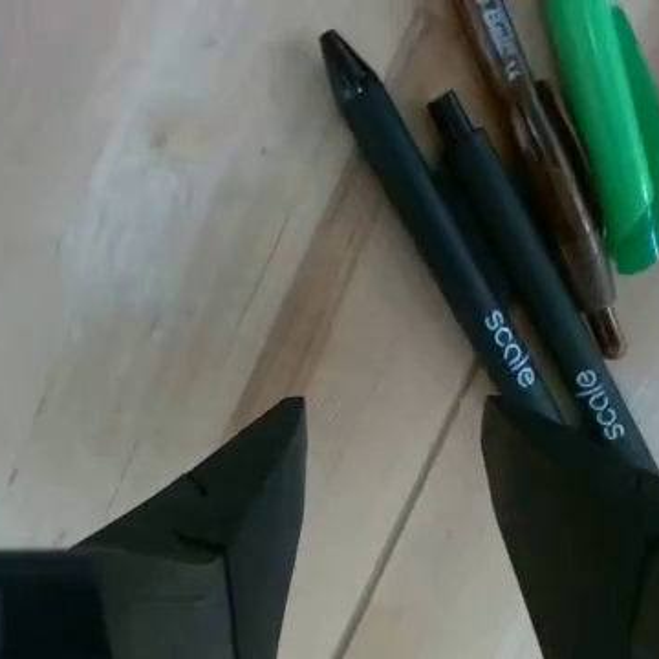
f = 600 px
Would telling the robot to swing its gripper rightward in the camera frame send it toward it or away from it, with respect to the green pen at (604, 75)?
toward it
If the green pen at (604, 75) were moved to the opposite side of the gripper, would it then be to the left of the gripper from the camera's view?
yes
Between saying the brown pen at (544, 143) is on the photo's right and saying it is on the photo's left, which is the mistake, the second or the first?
the second
